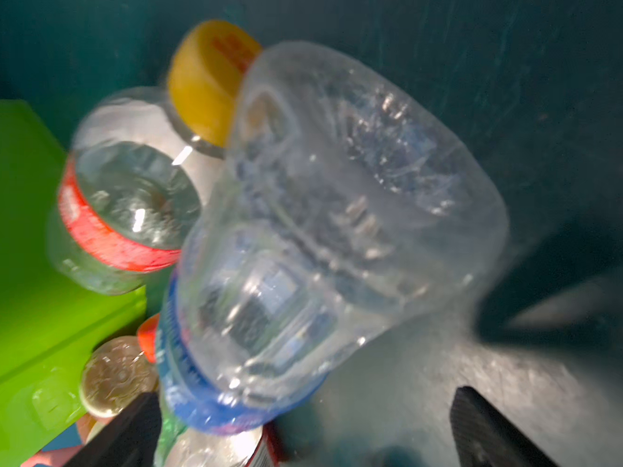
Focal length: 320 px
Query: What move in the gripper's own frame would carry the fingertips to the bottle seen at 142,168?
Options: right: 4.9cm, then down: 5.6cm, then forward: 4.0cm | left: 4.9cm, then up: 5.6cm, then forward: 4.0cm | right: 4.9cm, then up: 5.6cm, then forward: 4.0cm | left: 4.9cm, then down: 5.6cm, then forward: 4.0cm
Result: left: 4.9cm, then up: 5.6cm, then forward: 4.0cm
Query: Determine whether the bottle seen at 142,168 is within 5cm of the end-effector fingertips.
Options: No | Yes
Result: No
